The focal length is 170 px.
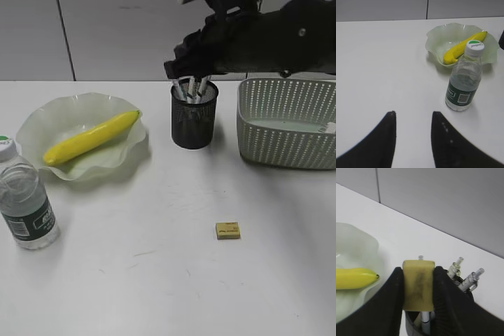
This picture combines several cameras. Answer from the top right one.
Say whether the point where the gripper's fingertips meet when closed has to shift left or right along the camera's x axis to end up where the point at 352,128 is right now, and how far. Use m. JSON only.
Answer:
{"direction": "left", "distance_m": 0.139}

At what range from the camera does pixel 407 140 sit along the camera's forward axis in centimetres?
35.7

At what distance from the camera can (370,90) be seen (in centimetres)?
43.7

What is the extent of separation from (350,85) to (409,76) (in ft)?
0.524

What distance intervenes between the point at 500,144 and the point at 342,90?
1.245 ft

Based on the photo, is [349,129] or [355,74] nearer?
[349,129]

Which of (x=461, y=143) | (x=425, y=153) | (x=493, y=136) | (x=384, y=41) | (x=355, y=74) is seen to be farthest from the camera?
(x=384, y=41)

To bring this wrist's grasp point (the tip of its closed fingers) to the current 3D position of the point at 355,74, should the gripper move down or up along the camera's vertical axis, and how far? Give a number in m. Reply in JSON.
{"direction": "up", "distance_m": 0.058}

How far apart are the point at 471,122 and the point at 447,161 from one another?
333mm

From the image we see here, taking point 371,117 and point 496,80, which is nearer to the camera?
point 371,117

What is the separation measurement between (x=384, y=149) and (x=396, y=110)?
1.072 feet

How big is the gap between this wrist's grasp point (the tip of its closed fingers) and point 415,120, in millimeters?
271

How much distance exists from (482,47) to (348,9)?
539 mm

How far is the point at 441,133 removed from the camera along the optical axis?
0.090m

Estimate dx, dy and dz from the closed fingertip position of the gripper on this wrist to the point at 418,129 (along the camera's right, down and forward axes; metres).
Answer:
(0.002, 0.066, 0.253)

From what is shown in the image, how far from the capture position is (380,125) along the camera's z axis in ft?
0.313

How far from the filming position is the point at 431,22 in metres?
0.671

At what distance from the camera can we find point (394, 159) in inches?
13.03

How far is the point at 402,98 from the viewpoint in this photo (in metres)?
0.426

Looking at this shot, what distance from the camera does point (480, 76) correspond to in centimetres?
33.9

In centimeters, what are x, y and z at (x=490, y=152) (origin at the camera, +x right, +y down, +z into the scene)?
(13.6, 13.2, 35.1)

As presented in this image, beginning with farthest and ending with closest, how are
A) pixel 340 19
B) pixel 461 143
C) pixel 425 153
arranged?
pixel 340 19
pixel 425 153
pixel 461 143

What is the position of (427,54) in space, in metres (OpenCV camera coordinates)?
(0.024, -0.092, 0.541)

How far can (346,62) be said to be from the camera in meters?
0.502

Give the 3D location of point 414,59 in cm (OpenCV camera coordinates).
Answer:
(-1.8, -7.3, 52.2)

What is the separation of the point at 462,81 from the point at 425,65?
0.611 feet
